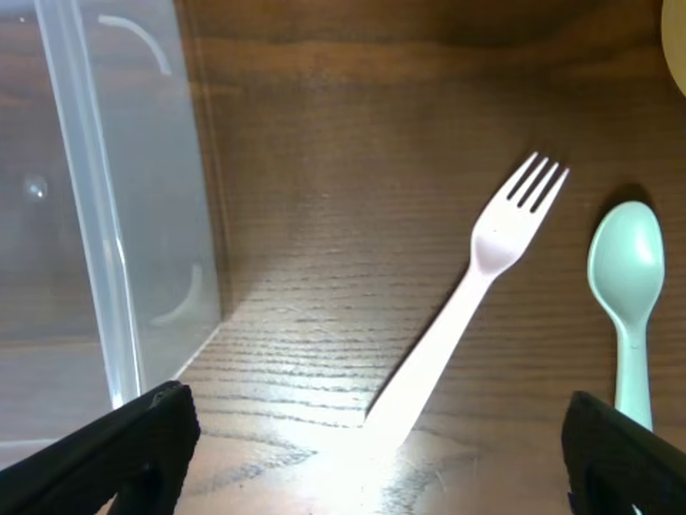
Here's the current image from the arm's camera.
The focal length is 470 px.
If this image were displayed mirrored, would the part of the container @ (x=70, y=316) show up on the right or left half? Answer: right
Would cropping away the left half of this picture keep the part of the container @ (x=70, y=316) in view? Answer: no
